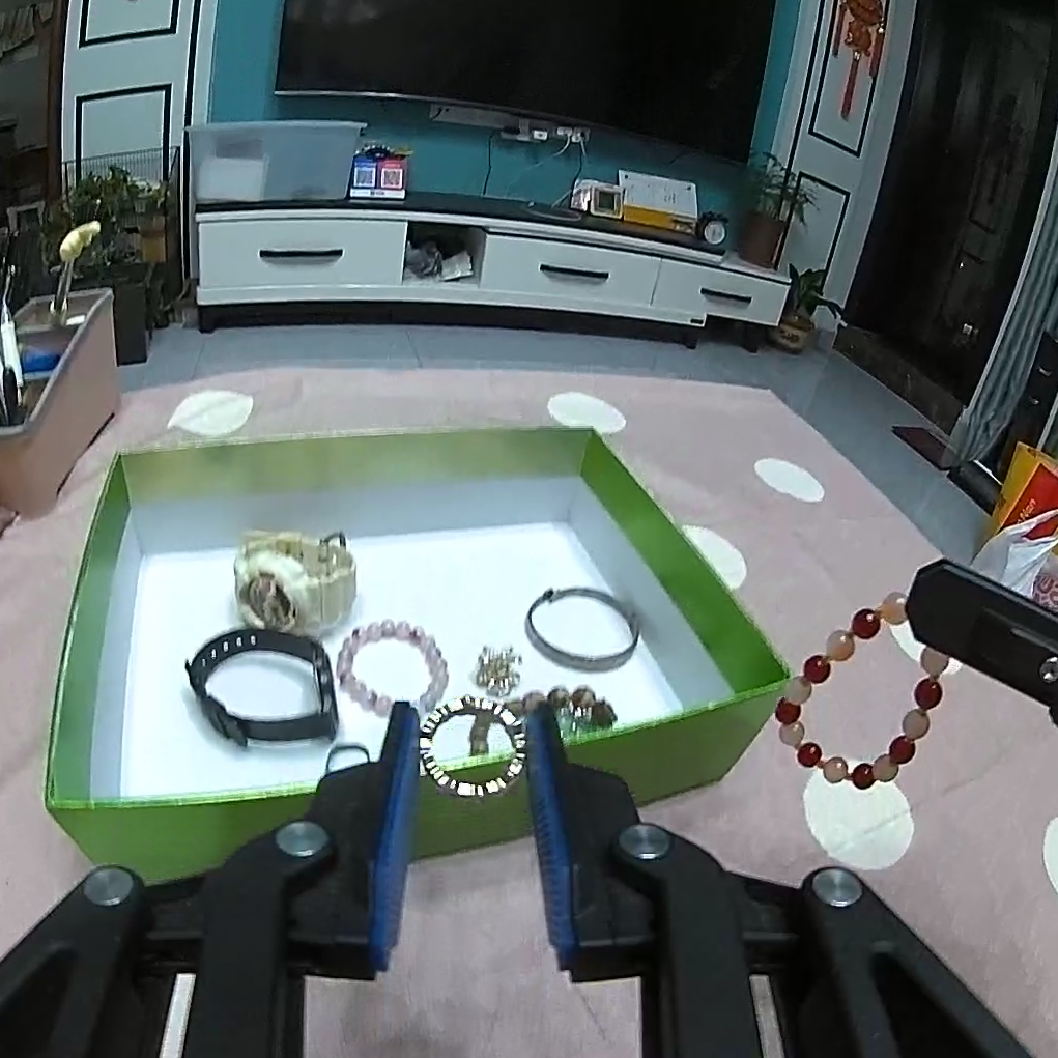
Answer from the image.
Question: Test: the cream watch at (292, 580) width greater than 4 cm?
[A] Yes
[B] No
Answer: [A] Yes

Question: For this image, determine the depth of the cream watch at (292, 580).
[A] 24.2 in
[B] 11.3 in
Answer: [B] 11.3 in

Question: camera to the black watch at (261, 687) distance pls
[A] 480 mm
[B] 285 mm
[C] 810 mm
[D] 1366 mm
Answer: [B] 285 mm

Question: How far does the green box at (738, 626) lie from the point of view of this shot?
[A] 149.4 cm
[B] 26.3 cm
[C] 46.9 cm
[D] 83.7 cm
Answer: [B] 26.3 cm

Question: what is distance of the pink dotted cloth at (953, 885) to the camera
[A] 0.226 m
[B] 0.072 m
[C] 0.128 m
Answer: [A] 0.226 m

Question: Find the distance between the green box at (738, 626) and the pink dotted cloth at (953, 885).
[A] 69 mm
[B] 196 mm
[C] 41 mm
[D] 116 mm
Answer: [B] 196 mm

